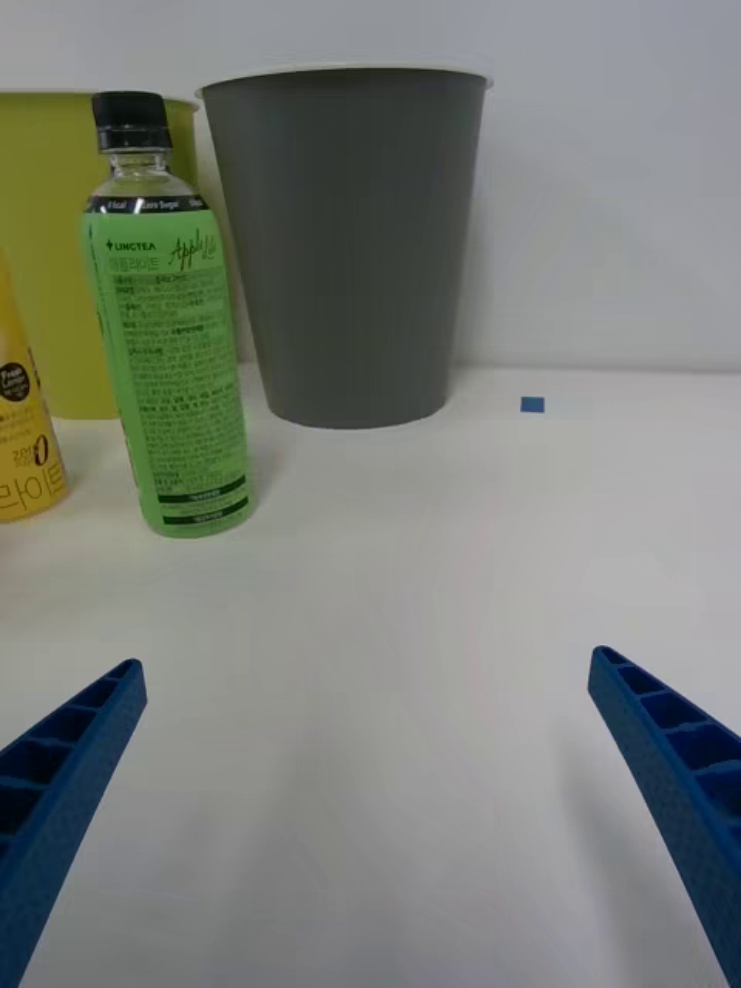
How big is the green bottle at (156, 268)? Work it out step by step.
Real size ~ 20.6 cm
Endpoints: (122, 93), (210, 535)
Size in the image = sqrt((210 - 122)**2 + (535 - 93)**2) = 451 px
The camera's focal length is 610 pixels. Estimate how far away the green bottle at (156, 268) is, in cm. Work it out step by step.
Depth = focal length * real size / size in the image = 610 * 20.6 / 451 = 27.9 cm
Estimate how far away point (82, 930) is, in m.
0.157
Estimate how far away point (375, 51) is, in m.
0.487
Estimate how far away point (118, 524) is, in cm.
34.6
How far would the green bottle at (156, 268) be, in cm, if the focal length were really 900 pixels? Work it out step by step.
Depth = focal length * real size / size in the image = 900 * 20.6 / 451 = 41.1 cm
